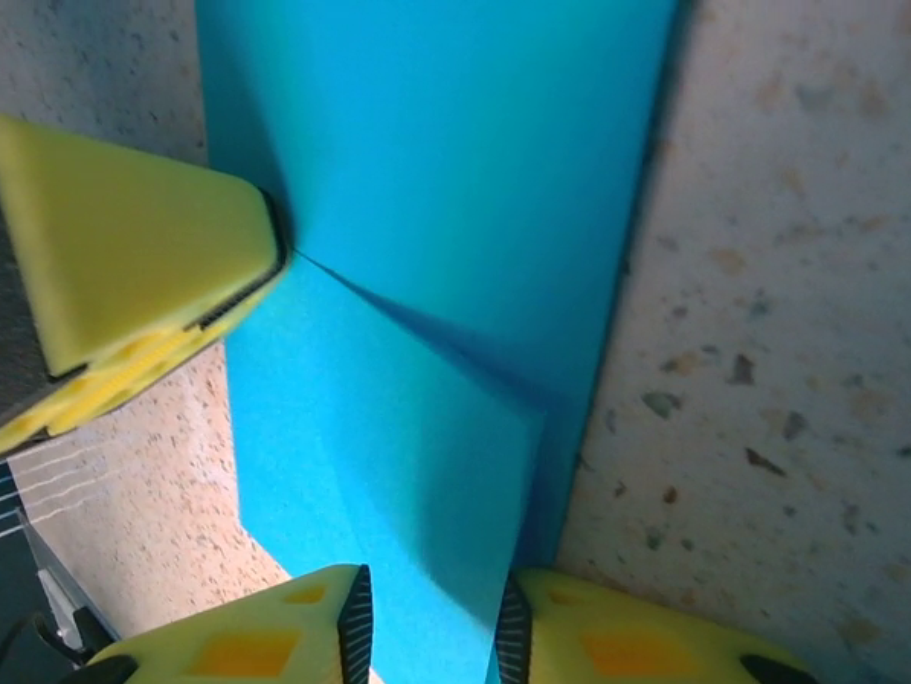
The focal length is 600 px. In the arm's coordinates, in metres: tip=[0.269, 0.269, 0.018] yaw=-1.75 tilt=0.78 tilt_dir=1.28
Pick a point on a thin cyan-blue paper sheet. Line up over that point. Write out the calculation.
Thin cyan-blue paper sheet: at (447, 145)
Spot straight below the gripper: (471, 566)
Error right in the picture ≈ -0.005 m
Error up in the picture ≈ 0.065 m
Picture right, in the arm's axes = (cos(yaw), sin(yaw)) = (cos(-1.75), sin(-1.75)) = (-0.178, -0.984)
Picture up, in the arm's axes = (-sin(yaw), cos(yaw)) = (0.984, -0.178)
Move = error right * picture right + error up * picture up = -0.005 * (-0.178, -0.984) + 0.065 * (0.984, -0.178) = (0.065, -0.007) m
New position = tip + move = (0.269, 0.269) + (0.065, -0.007) = (0.334, 0.262) m
Distance to move = sqrt(0.065^2 + (-0.007)^2) = 0.065 m
Already lined up (within 0.02 m)? 0.065 >= 0.02, so no
